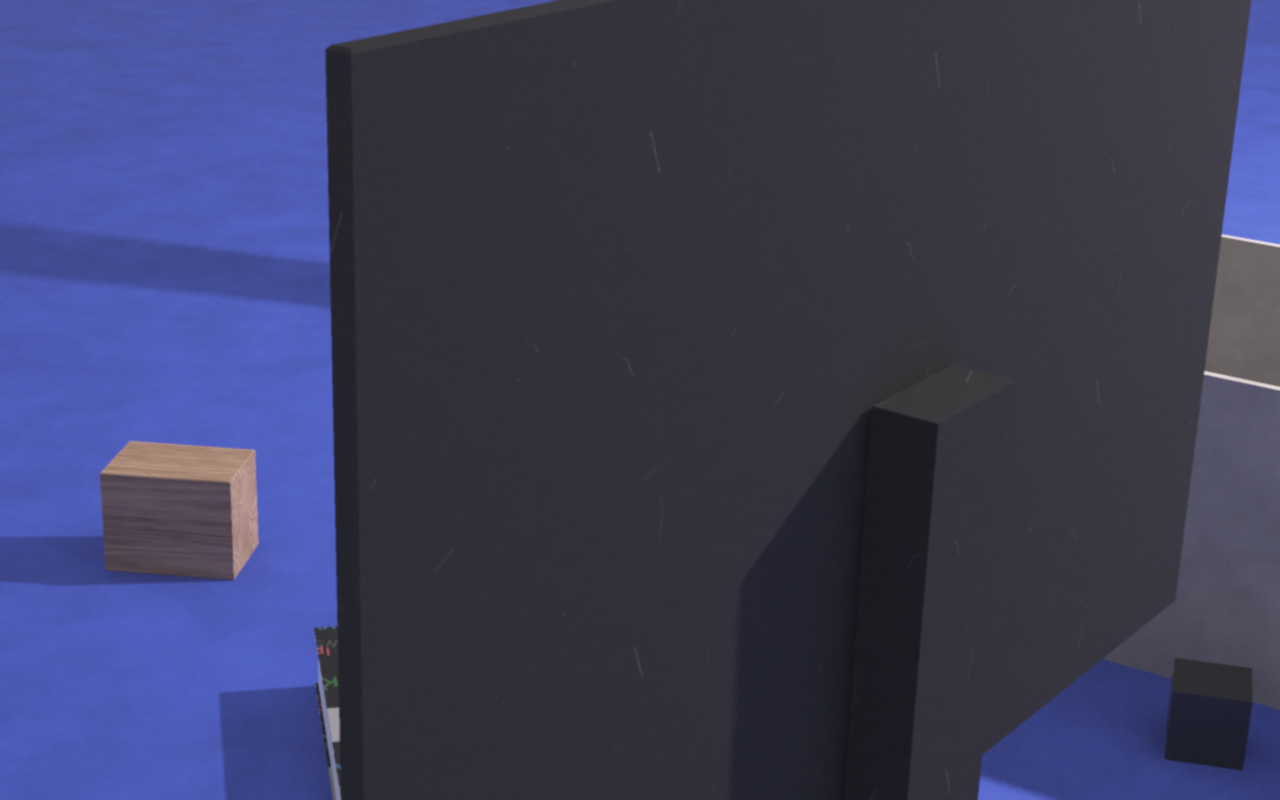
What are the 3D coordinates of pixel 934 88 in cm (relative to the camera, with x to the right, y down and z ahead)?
(9.5, -10.1, 70.8)

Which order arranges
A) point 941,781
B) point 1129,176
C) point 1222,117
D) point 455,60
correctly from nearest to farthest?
point 455,60
point 941,781
point 1129,176
point 1222,117

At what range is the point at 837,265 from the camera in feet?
2.242

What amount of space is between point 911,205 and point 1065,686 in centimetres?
29.3

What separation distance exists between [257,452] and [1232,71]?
0.725m

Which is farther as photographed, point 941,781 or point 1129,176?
point 1129,176

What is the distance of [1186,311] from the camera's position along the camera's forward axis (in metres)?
0.934

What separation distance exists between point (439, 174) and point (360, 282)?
34mm

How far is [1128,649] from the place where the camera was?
1161mm

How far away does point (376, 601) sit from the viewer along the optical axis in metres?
0.538

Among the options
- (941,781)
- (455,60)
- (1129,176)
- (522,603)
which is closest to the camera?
(455,60)

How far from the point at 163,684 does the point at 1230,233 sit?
3.938ft

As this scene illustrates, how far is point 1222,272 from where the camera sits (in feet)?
4.403

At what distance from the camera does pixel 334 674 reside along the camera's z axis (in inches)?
41.71

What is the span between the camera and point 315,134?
223.0 centimetres

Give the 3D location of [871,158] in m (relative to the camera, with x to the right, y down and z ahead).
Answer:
(0.073, -0.076, 0.685)

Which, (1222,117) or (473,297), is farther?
(1222,117)

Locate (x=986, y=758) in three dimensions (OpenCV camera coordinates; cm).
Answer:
(16.9, 17.5, 106.7)

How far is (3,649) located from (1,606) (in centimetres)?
5.3

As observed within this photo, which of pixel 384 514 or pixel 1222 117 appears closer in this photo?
pixel 384 514

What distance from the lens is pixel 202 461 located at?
1237 mm

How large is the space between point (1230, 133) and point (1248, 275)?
0.425m

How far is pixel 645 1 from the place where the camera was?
22.45 inches
